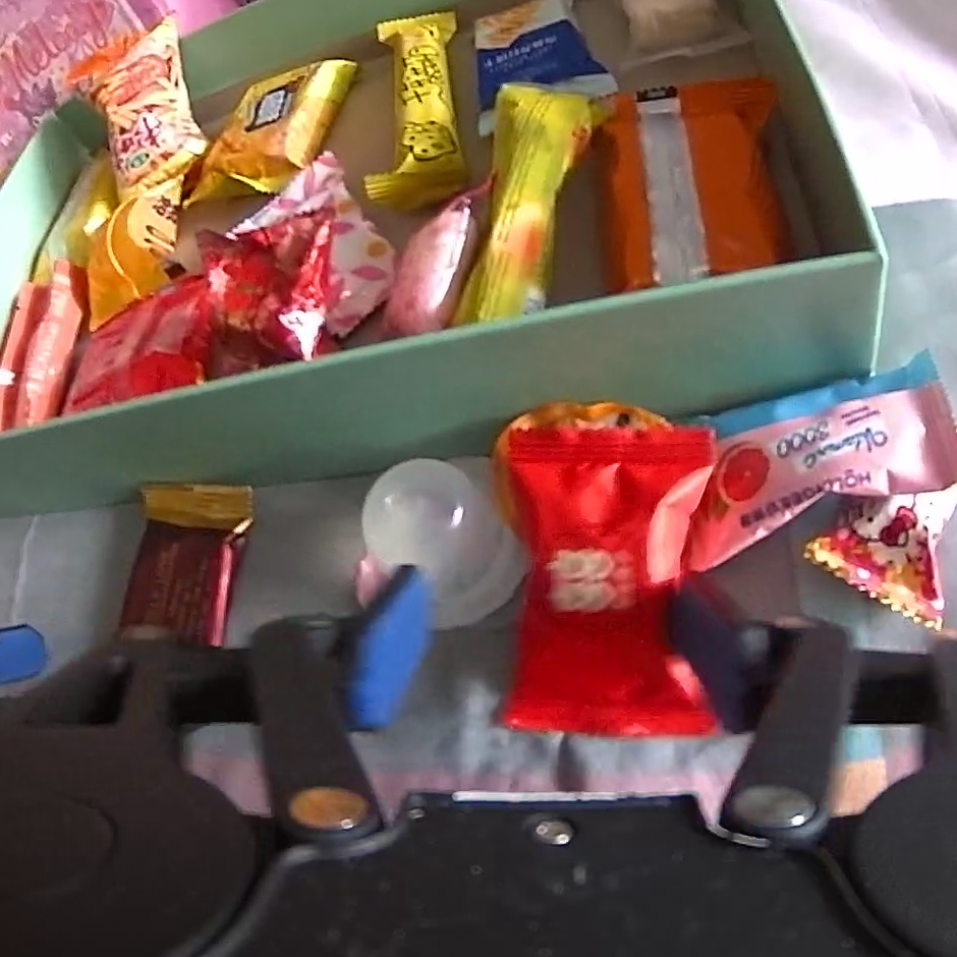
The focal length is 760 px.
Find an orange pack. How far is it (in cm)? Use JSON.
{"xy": [691, 208], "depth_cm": 20.4}
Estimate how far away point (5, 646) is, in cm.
20.2
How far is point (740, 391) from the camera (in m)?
0.18
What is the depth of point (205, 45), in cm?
32.8
